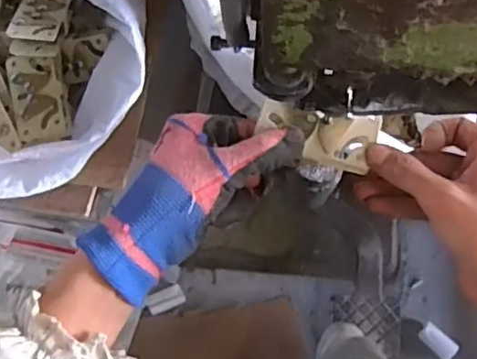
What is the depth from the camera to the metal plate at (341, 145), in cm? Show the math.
Opposite edges: (304, 143), (376, 142)
Actual size across the line of sight ≈ 4.7 cm
Size in pixels = √((376 − 304)² + (143 − 142)²) = 72 px
Focal length ≈ 610 px
Depth = focal length × actual size ÷ size in pixels = 610 × 4.7 ÷ 72 = 39.8 cm
